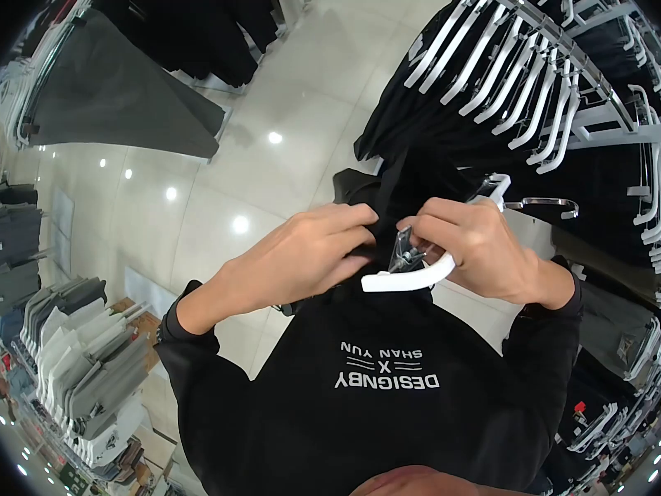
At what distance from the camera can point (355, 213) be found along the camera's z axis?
21.4cm

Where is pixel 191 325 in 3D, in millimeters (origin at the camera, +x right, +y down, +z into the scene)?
(-170, 93, 266)

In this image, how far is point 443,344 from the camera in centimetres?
29.2

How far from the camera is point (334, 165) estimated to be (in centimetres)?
140.8

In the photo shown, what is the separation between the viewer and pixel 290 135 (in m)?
1.426

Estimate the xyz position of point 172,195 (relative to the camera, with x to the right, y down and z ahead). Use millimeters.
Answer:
(-1044, -349, 1407)

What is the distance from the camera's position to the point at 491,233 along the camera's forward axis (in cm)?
15.7

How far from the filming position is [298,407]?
0.225 metres

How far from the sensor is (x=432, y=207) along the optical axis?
20.2 cm

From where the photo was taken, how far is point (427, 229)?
191mm

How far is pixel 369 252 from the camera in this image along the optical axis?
0.877ft

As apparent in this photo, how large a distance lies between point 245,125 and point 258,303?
1.523 m

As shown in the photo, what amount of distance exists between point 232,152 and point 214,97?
46.7 cm

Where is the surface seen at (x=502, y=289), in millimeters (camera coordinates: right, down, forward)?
(144, 35, 176)
